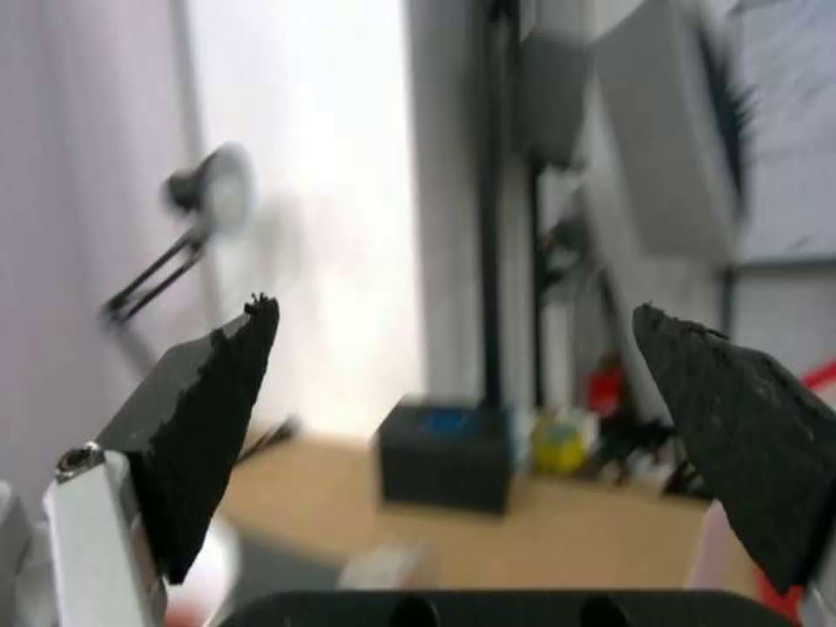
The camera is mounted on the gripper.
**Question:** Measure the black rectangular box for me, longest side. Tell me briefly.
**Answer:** Roughly 7.9 inches at its longest.

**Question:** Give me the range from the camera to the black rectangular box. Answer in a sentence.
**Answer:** It's 24.9 inches away.

